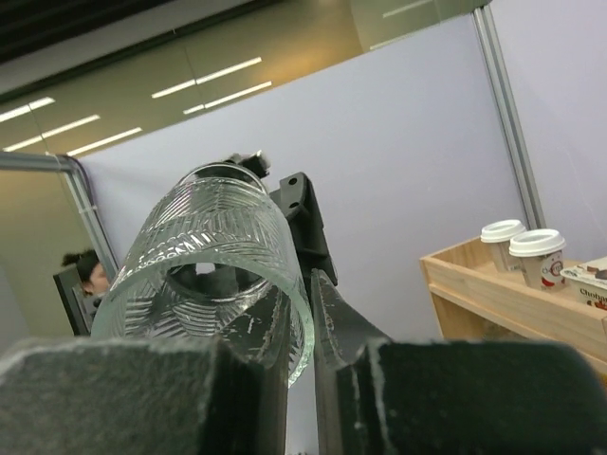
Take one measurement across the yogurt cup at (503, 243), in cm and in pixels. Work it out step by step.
True span ≈ 8.9 cm
Edge pixels: (503, 221), (503, 271)
Span in pixels = 271 − 221 = 50 px
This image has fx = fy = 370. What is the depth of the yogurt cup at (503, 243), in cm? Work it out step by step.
Distance = focal length × true span / span in pixels = 370 × 8.9 / 50 = 65.9 cm
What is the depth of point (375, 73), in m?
0.868
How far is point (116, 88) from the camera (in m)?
2.274
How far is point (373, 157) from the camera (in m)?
0.893
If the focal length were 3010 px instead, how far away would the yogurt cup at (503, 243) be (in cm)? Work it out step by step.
Distance = focal length × true span / span in pixels = 3010 × 8.9 / 50 = 535.8 cm
